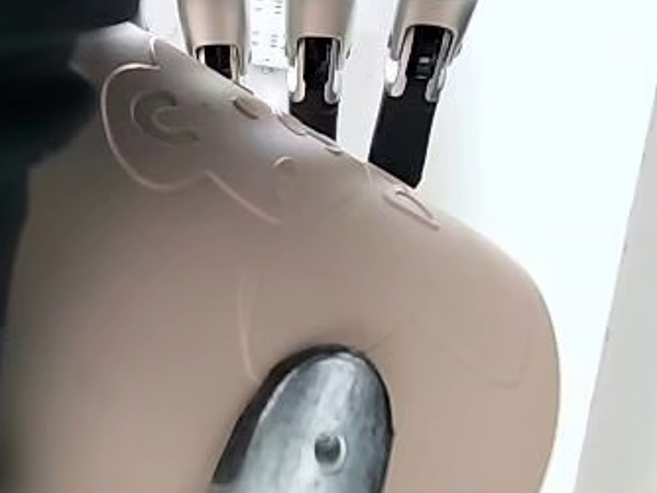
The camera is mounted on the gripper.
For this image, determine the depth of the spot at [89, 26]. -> 5.8 cm
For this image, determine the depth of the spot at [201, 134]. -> 9.5 cm
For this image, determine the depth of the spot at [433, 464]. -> 11.1 cm
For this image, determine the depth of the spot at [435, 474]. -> 11.2 cm
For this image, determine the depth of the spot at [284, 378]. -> 9.3 cm
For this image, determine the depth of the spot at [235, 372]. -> 9.2 cm
